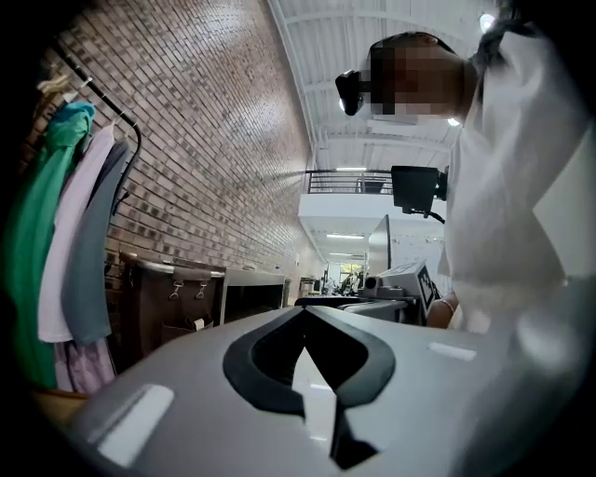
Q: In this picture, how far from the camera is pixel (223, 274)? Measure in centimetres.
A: 54.5
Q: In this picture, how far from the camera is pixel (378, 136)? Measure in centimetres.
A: 374.1
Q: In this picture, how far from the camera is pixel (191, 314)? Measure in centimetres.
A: 39.4
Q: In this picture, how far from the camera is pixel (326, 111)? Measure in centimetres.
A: 331.5
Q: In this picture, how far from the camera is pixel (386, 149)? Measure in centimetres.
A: 407.9
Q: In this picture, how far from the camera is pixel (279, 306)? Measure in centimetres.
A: 119.9
